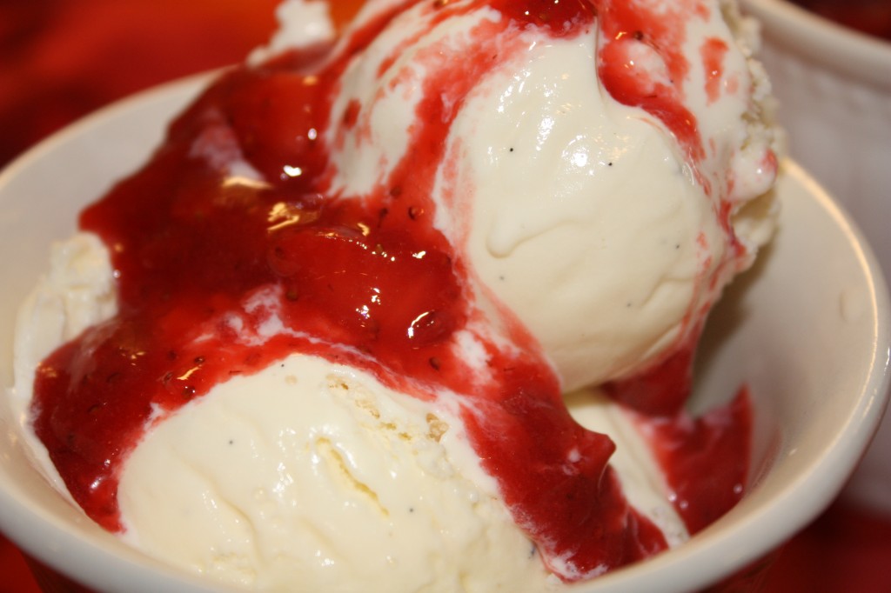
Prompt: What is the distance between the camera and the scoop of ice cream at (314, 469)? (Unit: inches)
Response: approximately 5.3 inches

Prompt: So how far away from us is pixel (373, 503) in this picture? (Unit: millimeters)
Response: approximately 134 millimeters

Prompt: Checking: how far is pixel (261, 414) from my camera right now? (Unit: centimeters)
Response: approximately 13.5 centimeters

